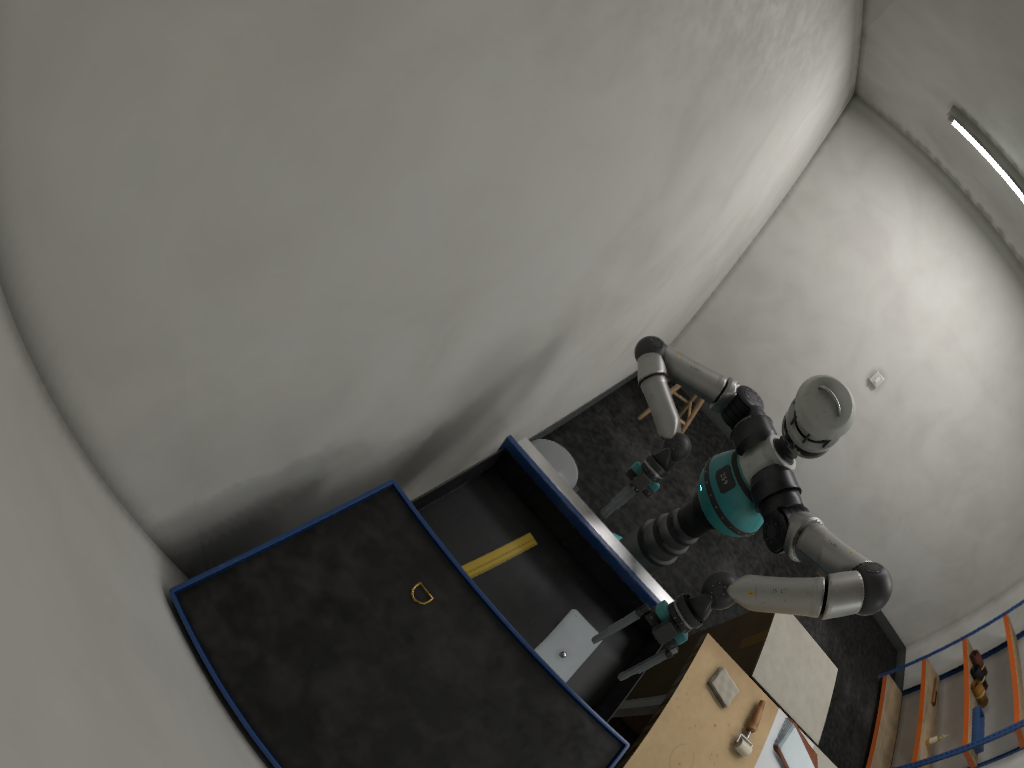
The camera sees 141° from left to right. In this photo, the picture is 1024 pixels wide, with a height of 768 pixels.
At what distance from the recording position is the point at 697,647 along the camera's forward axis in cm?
84.7

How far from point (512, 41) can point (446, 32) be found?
90 millimetres

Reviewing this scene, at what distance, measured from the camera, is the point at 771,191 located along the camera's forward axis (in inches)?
69.26

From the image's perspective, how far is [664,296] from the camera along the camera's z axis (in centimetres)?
174.6

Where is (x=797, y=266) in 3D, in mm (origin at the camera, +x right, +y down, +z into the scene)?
(1915, -788, 2250)

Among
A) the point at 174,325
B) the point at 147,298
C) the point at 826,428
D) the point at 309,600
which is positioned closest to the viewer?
the point at 147,298

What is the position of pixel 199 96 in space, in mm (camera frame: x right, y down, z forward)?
(-243, -224, 202)

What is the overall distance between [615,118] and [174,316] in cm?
68.5

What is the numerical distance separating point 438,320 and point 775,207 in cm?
259.3

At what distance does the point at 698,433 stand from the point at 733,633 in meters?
1.891

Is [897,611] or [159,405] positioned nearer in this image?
[159,405]

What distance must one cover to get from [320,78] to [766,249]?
2908 millimetres

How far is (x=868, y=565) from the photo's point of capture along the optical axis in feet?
1.472

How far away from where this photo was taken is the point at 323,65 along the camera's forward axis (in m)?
0.257

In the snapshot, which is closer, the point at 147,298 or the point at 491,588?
the point at 147,298

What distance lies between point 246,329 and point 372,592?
1.461 feet

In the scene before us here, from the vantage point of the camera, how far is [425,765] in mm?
422

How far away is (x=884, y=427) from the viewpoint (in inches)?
81.29

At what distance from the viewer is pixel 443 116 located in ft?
1.273

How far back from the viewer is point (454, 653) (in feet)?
1.873

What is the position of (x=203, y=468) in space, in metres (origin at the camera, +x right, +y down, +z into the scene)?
(-0.483, 0.132, 0.516)

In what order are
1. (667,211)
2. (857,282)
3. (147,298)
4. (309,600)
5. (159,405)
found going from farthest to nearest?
(857,282) → (667,211) → (309,600) → (159,405) → (147,298)
